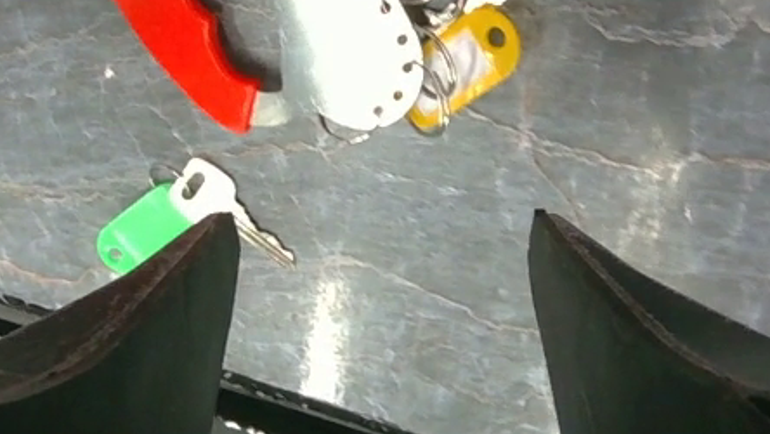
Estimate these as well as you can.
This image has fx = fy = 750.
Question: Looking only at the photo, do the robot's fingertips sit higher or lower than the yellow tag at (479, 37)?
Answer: Lower

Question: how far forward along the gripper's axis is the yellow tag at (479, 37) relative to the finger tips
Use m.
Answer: Roughly 0.08 m

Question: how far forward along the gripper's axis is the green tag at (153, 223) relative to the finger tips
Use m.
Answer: Roughly 0.08 m

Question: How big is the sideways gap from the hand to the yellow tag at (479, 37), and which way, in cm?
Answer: 3 cm to the right

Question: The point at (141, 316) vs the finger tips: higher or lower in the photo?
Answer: Lower

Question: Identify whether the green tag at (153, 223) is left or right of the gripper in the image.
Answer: Left

